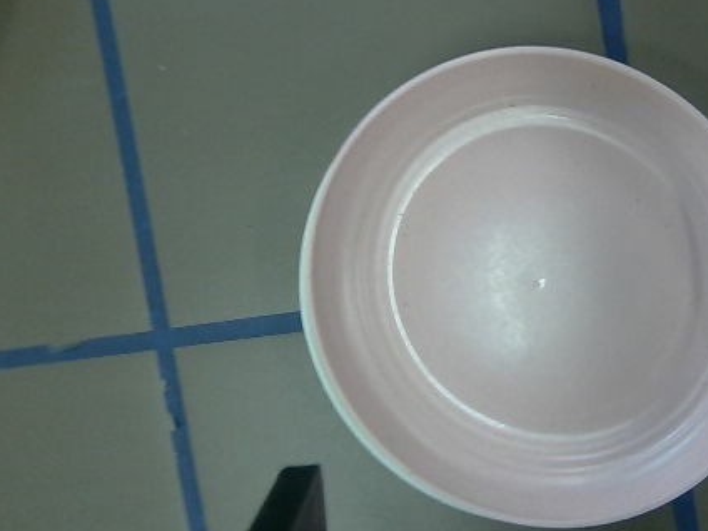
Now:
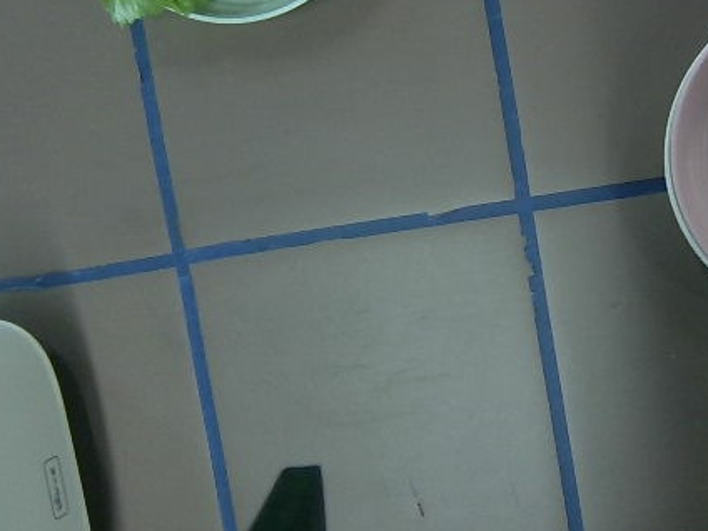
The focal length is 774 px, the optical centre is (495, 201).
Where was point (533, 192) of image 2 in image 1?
[173, 323]
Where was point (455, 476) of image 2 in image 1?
out of view
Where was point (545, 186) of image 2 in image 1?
[187, 315]
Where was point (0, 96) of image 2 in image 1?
out of view
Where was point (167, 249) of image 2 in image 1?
out of view
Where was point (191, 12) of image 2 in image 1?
out of view
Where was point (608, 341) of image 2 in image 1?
hidden
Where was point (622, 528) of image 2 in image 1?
out of view
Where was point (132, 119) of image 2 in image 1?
out of view
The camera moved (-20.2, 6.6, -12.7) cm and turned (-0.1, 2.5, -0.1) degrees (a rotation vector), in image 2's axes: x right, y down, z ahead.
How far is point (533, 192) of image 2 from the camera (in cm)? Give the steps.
In image 1: (173, 323)
Lens distortion: small
Corrected for the turn = (173, 323) rotated by (0.1, -2.5, 0.1) degrees = (133, 323)
Shift in x = 133 − 533 = -400 px
Pixels from centre = 133 − 495 = -362 px
Depth = (focal length × move right − pixels from centre × move ahead) ÷ shift = (774 × (-20.2) − (-362) × (-12.7)) ÷ (-400) = (-15634.8 − 4597.4) ÷ (-400) = -20232.2 ÷ (-400) = 50.6 cm
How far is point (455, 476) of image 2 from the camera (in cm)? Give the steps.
In image 1: out of view, so can't triangulate
Depth ≈ 52.5 cm
